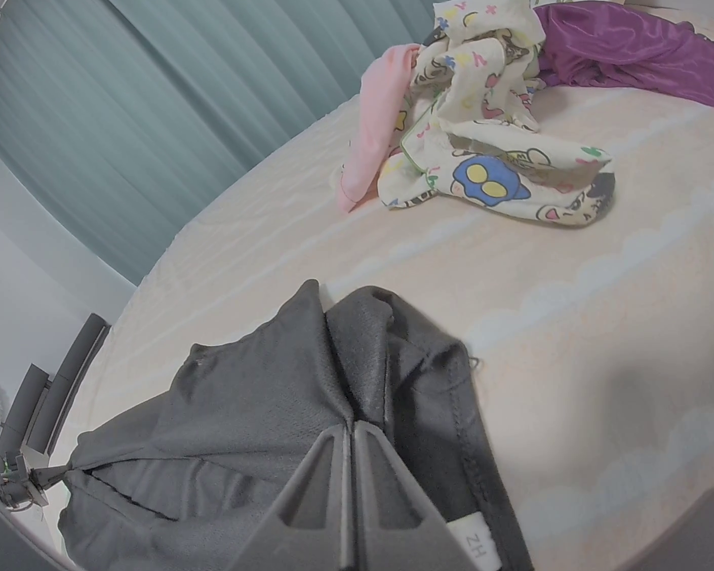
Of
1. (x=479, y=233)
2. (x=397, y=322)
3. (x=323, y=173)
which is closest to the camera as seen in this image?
(x=397, y=322)

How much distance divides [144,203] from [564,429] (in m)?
2.253

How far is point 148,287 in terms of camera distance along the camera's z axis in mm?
800

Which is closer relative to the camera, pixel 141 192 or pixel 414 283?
pixel 414 283

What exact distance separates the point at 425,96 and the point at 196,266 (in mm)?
504

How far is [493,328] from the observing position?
0.109 metres

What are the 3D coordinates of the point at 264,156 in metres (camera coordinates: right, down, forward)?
(-0.534, -0.760, 1.392)

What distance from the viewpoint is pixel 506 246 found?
0.131 metres

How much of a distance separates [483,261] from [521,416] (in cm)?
8.0

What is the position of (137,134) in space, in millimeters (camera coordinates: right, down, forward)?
(-1349, -952, 1179)

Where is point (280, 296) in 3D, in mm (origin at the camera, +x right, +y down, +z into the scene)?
(-66, 10, 219)

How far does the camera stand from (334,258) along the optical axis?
209 mm

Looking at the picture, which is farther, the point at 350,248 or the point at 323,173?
the point at 323,173

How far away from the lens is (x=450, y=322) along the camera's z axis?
123mm

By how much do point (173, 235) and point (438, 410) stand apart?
2.227 m

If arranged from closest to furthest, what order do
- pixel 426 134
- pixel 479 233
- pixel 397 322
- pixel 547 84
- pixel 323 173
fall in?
pixel 397 322, pixel 479 233, pixel 426 134, pixel 547 84, pixel 323 173

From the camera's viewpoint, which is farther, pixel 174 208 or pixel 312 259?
pixel 174 208

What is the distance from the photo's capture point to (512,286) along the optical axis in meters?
0.116

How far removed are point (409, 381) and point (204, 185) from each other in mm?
1841

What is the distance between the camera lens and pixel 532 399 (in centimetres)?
8.3

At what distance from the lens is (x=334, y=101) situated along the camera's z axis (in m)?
1.211

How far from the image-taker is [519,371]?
9.2 centimetres

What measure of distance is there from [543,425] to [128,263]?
8.963ft
